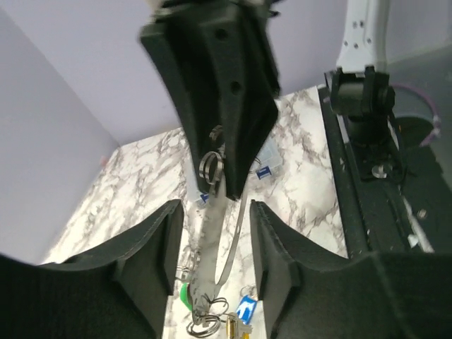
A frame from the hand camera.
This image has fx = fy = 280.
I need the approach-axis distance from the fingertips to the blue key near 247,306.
24 mm

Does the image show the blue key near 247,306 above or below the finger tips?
below

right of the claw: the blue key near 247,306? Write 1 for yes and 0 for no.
1

